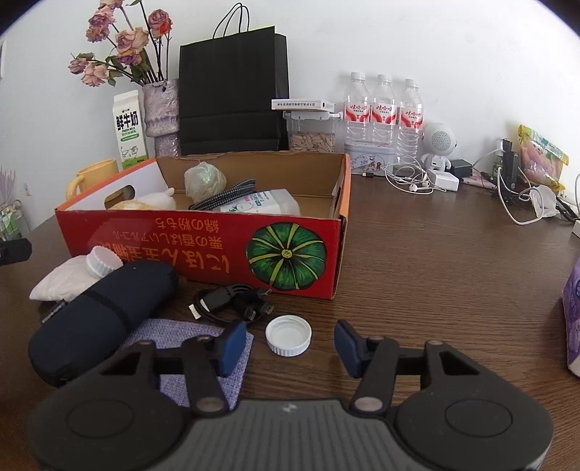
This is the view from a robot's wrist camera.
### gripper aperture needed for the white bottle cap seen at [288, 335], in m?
0.031

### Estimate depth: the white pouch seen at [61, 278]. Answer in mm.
203

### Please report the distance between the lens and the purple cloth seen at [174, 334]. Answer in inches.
6.7

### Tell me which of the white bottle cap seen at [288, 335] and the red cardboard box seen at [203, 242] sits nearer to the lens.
white bottle cap

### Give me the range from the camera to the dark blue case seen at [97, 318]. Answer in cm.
14.1

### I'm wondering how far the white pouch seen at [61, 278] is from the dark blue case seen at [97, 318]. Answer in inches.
5.1

